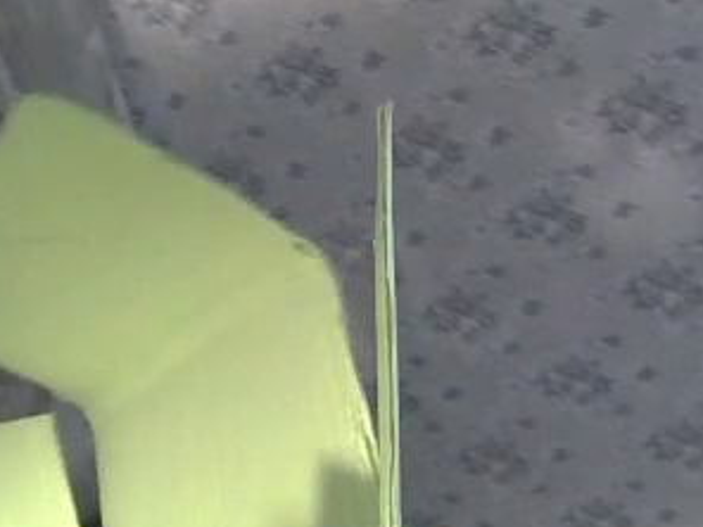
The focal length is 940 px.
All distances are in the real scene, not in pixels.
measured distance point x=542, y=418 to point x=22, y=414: 13.7 inches
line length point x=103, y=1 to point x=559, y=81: 10.8 inches
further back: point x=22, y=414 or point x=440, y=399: point x=440, y=399
